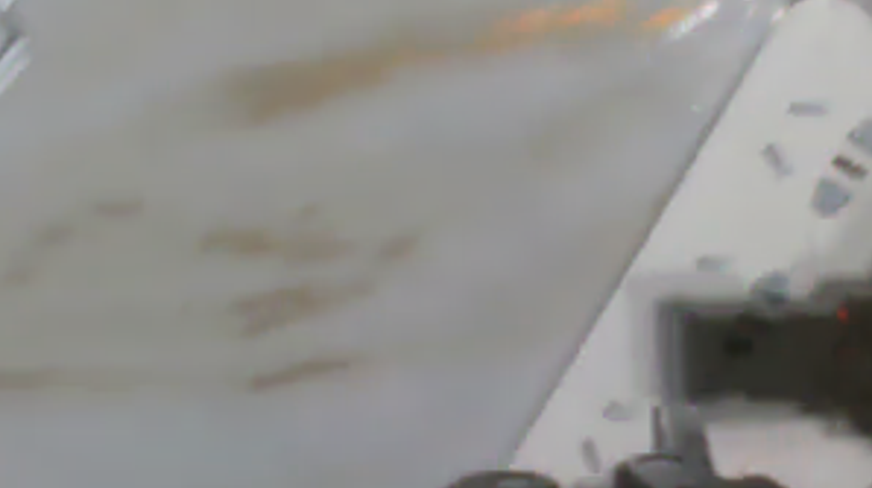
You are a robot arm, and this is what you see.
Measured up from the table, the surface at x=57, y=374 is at 0.0 centimetres.
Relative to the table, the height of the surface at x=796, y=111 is 2.8 centimetres.
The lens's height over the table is 31.4 centimetres.
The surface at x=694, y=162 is 2.5 centimetres above the table.
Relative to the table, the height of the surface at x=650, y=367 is 2.6 centimetres.
